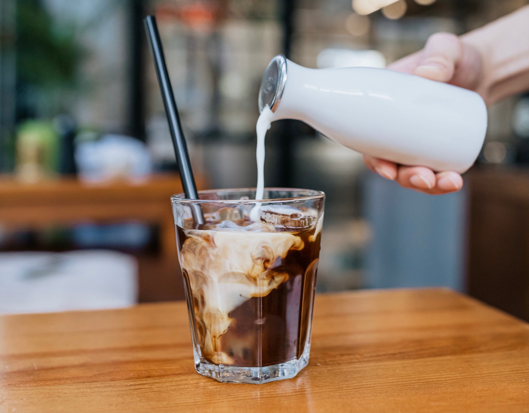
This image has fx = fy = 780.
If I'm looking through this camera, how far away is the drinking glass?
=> 41.3 cm
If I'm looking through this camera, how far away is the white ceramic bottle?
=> 47.7 cm
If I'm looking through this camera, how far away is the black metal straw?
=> 46.5 cm
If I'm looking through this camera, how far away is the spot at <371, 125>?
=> 48.2 cm
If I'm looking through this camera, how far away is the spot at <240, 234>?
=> 40.9 cm
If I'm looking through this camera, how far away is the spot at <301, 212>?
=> 41.7 cm
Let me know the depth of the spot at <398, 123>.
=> 47.8 cm
